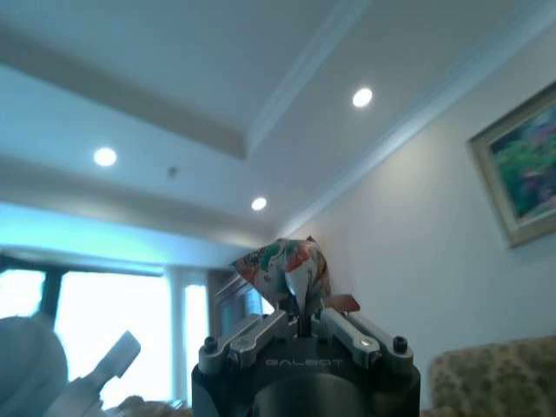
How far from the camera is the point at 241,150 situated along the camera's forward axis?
107.25 inches

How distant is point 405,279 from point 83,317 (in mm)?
3497

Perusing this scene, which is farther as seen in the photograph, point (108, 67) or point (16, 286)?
point (16, 286)

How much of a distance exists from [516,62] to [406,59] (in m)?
0.70

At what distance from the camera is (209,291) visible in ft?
13.75

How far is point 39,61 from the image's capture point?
1.85 metres

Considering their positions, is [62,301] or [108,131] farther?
[62,301]

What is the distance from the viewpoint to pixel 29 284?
10.180 feet

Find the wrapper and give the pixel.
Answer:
[282,264]

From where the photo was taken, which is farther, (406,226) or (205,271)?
(205,271)

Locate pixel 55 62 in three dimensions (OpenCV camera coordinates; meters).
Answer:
(-1.532, -0.778, 1.910)

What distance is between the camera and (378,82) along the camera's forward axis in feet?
7.46

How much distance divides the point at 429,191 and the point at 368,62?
911 mm

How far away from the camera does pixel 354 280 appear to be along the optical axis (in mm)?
2735

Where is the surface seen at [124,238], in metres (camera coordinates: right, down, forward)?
(-1.696, 0.197, 3.068)

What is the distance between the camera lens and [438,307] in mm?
2106

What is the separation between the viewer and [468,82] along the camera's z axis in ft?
7.02

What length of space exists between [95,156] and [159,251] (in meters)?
1.19
